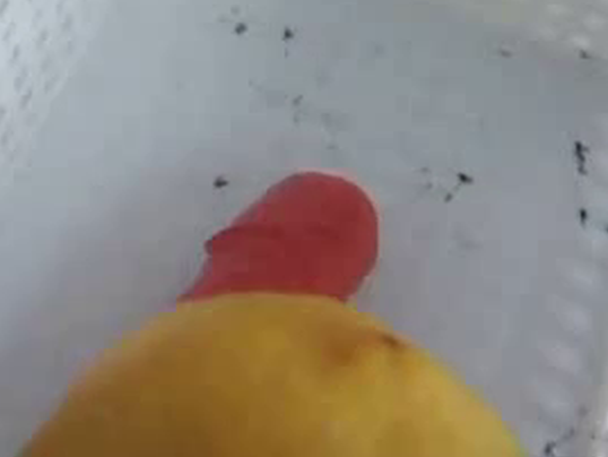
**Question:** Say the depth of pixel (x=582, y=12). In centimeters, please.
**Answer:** Close to 24.0 centimeters.

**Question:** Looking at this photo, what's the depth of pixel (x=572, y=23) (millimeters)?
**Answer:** Roughly 243 millimeters from the viewpoint.

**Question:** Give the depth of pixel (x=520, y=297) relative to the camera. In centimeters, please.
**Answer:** Roughly 23.0 centimeters from the viewpoint.

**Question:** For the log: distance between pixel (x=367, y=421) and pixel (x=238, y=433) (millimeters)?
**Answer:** About 12 millimeters.

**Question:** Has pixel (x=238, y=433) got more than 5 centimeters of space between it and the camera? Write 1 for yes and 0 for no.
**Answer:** 1

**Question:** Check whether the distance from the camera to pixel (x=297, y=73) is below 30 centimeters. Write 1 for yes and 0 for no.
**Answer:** 1

